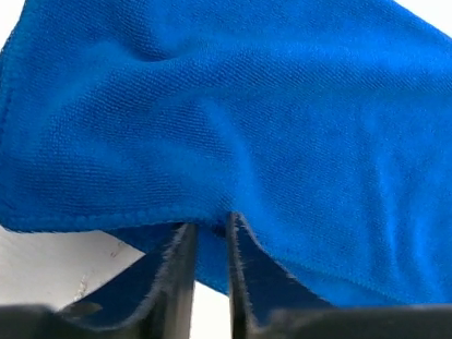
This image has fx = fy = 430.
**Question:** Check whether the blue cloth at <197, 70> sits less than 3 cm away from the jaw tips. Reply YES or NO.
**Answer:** NO

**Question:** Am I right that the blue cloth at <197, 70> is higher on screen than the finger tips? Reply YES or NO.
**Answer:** YES

